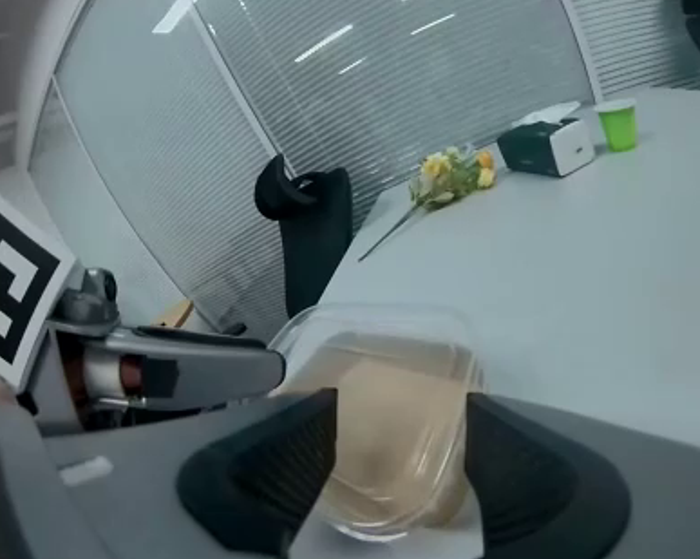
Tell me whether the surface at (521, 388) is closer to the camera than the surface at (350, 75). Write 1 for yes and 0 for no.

1

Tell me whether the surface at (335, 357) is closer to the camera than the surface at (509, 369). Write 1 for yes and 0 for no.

0

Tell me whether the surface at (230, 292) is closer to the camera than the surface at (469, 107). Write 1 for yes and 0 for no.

0

